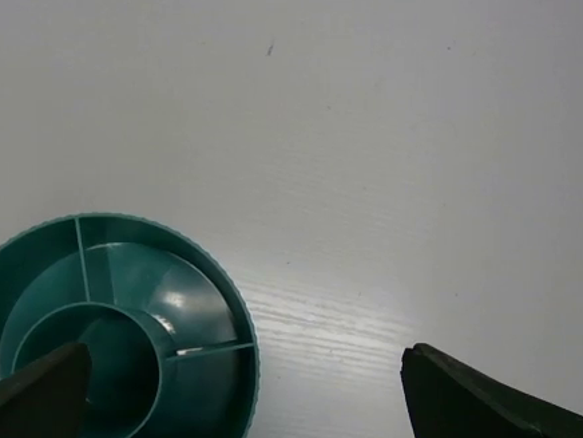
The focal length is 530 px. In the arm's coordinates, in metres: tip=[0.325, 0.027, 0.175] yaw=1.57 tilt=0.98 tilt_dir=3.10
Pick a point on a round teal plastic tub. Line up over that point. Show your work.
Round teal plastic tub: at (118, 284)
Spot straight below the gripper: (230, 349)
Error right in the image ≈ -0.062 m
Error up in the image ≈ 0.036 m
Image right, in the arm's axes = (cos(yaw), sin(yaw)) = (cos(1.57), sin(1.57)) = (0.001, 1.000)
Image up, in the arm's axes = (-sin(yaw), cos(yaw)) = (-1.000, 0.001)
Move = error right × image right + error up × image up = -0.062 × (0.001, 1.000) + 0.036 × (-1.000, 0.001) = (-0.036, -0.062) m
Goal = tip + move = (0.325, 0.027) + (-0.036, -0.062) = (0.289, -0.035) m
Length of the move = √((-0.036)² + (-0.062)²) = 0.072 m
Lined up before moving (within 0.02 m)? 0.072 ≥ 0.02, so no
